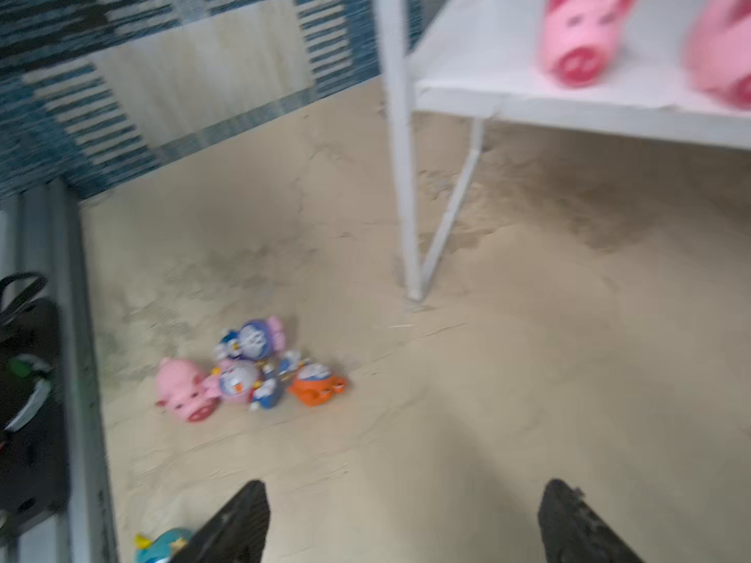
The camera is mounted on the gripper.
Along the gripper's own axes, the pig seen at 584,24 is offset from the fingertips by 70 mm right, 117 mm up and 100 mm forward.
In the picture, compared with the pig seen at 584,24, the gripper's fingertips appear lower.
